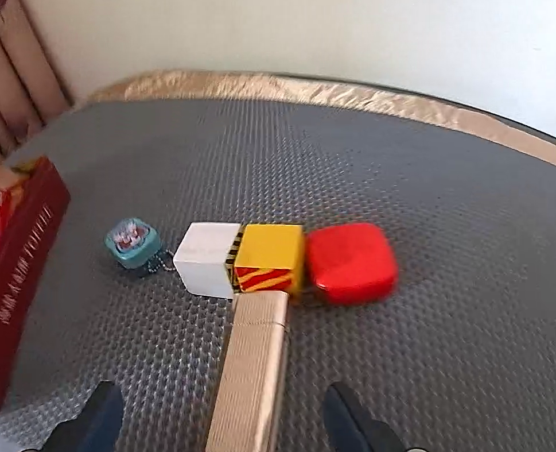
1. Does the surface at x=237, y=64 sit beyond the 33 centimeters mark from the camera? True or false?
True
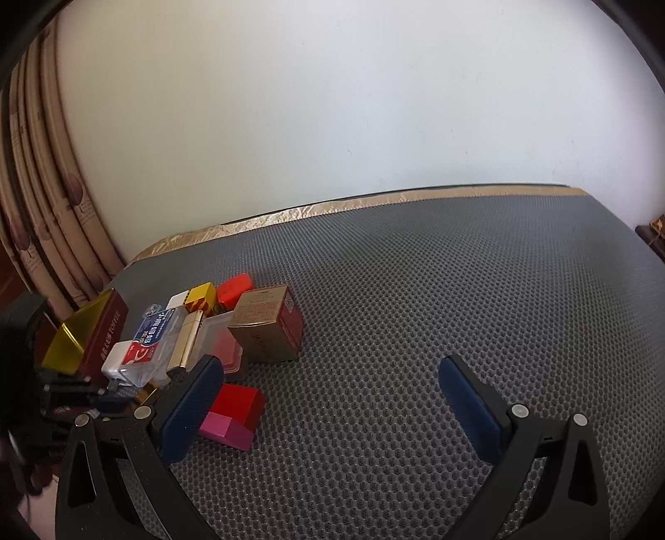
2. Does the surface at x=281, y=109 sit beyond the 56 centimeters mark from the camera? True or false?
False
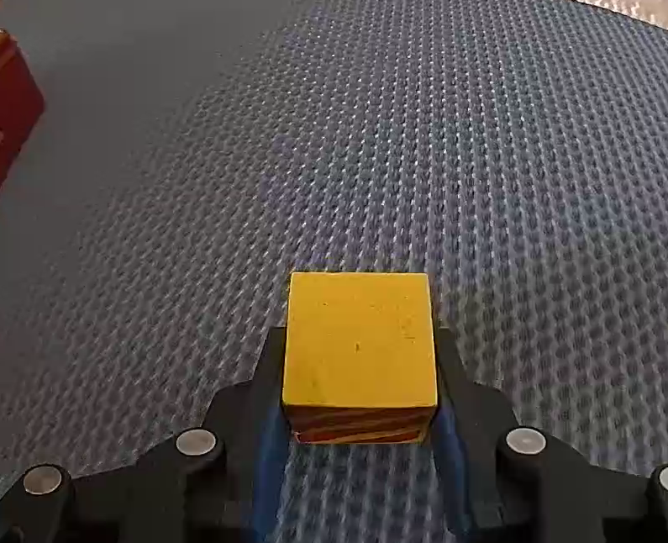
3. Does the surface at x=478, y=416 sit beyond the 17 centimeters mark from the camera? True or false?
False
